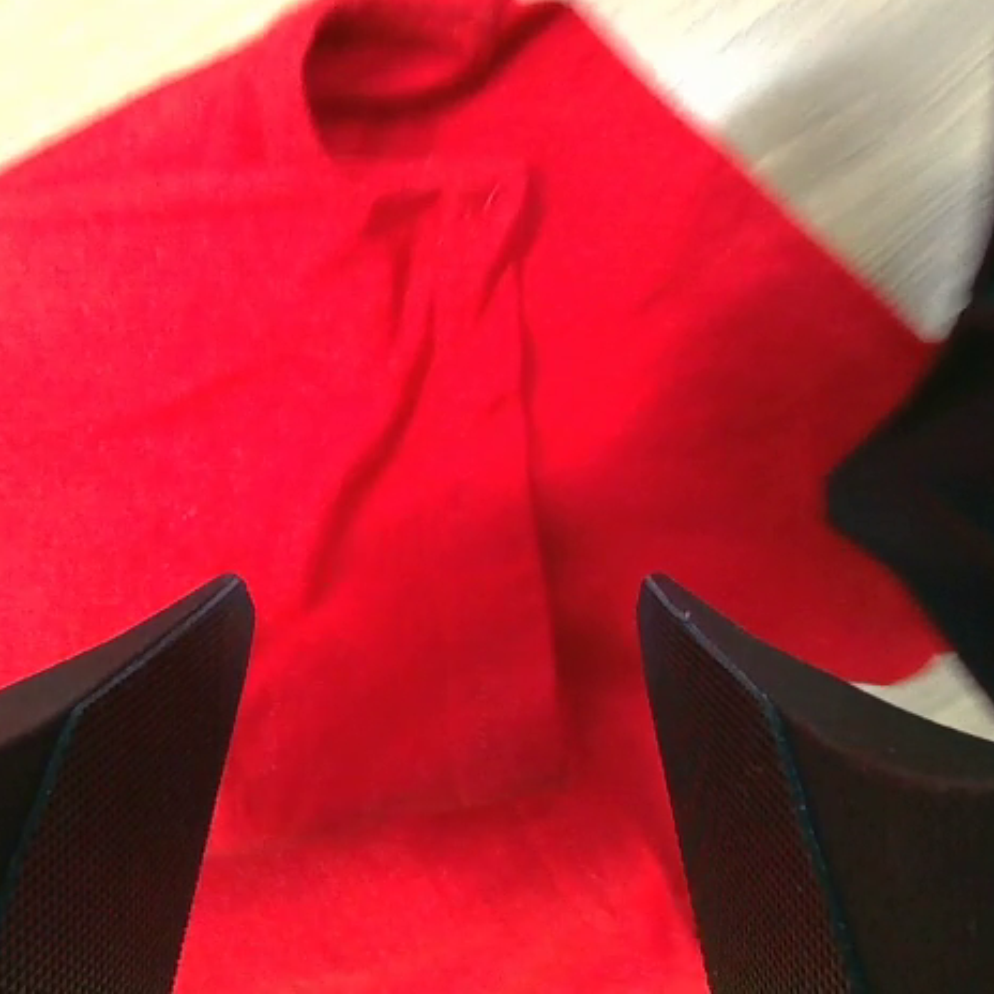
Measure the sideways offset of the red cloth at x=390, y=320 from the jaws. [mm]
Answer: Left: 13 mm.
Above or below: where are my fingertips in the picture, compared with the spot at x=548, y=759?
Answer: Above.
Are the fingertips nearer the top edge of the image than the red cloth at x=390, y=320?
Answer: No.
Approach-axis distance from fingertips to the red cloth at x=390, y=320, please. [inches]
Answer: 2.8 in.
